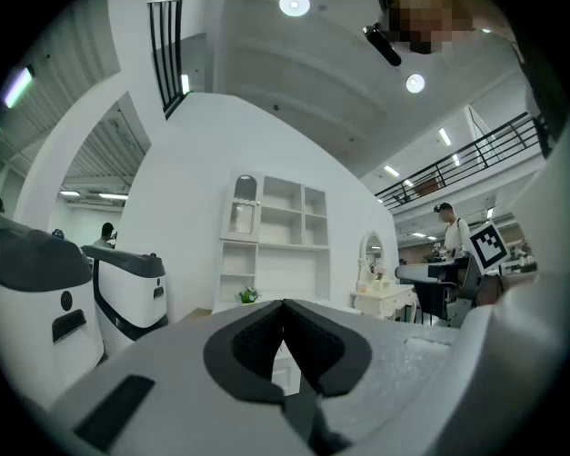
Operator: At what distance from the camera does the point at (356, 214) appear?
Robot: 6.3 feet
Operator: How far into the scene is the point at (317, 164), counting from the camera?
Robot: 6.2 feet
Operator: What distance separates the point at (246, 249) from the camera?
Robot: 4.1 feet
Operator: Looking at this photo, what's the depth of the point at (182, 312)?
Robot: 3.0 feet
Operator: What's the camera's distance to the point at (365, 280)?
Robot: 5.4 feet
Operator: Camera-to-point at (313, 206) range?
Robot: 5.4 feet
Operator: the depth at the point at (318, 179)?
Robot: 6.0 feet
